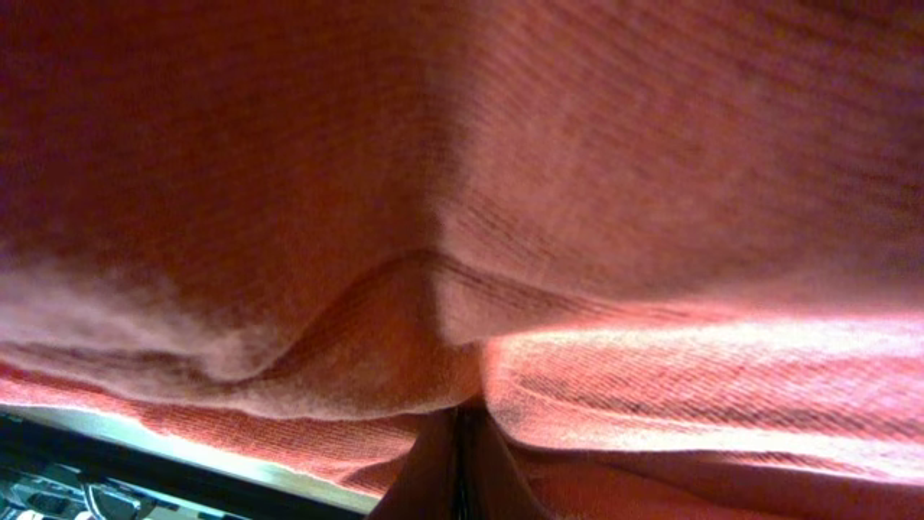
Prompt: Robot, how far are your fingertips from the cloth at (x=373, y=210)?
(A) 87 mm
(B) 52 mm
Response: B

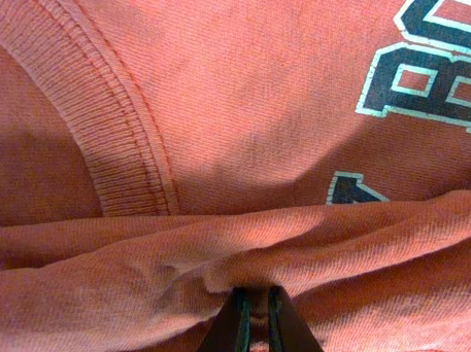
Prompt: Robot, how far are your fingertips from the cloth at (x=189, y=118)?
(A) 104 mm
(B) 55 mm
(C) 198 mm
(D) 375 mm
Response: B

